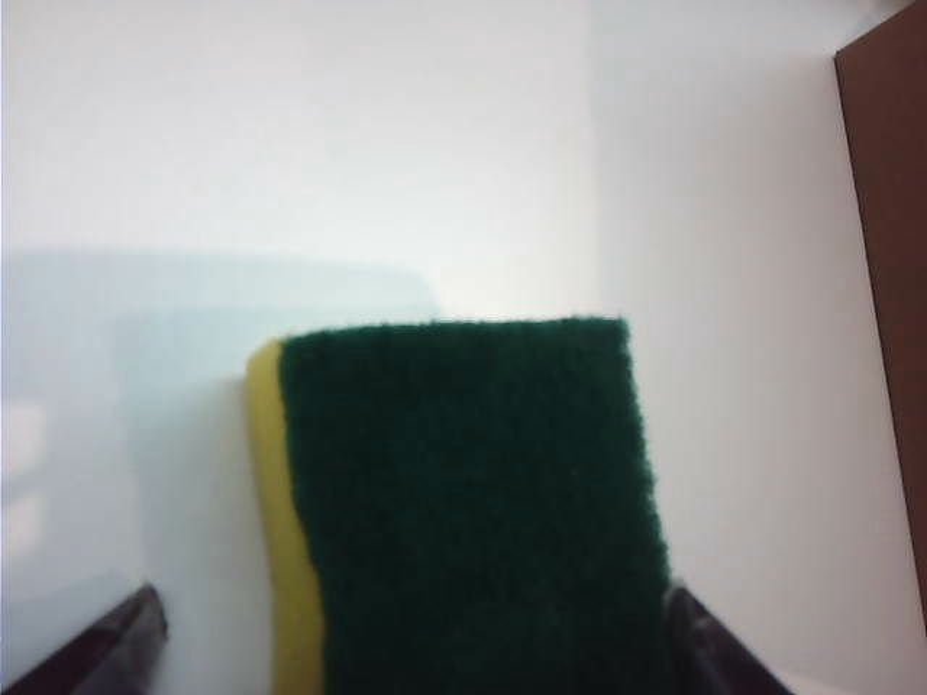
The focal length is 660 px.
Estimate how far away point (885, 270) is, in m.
0.225
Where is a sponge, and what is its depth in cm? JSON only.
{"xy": [461, 521], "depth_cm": 10.2}
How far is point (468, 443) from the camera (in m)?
0.106
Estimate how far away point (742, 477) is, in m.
0.180
